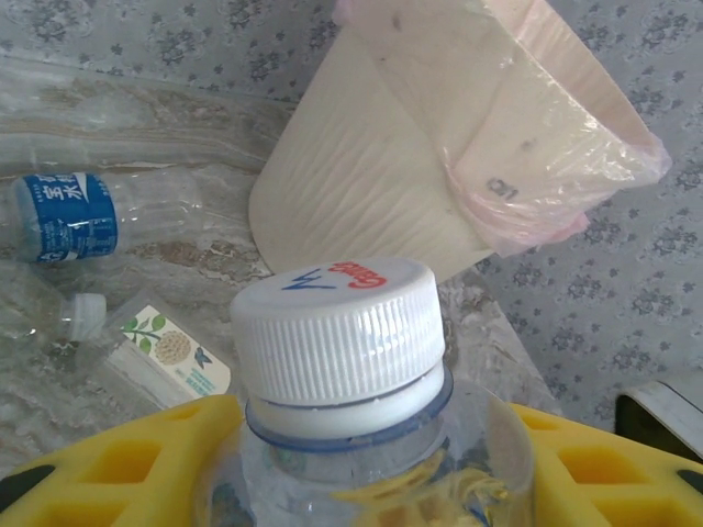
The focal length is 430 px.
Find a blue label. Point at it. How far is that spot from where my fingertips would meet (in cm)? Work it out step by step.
Where the fingertips would meet: at (362, 426), depth ≈ 9.3 cm
Blue label: at (74, 205), depth ≈ 28.9 cm
Ahead = object depth - fingertip depth = 28.9 - 9.3 = 19.6 cm
Right of the fingertips ≈ -19.2 cm
Down from the fingertips ≈ -7.4 cm
Straight-line distance = √(ahead² + right² + down²) = √(19.6² + (-19.2)² + (-7.4)²) = 28.4 cm
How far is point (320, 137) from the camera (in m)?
0.343
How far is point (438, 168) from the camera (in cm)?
28.6
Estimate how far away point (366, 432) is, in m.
0.069
